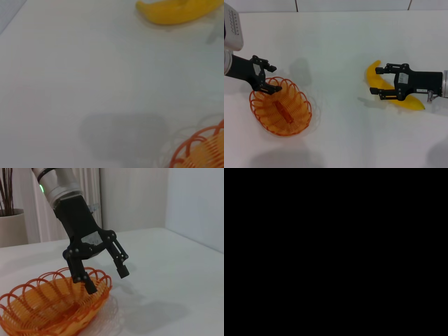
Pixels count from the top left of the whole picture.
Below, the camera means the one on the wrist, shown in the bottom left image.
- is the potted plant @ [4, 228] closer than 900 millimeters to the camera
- No.
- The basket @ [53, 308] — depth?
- It's about 16.2 inches away.
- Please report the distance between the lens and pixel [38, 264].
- Around 23.6 inches.
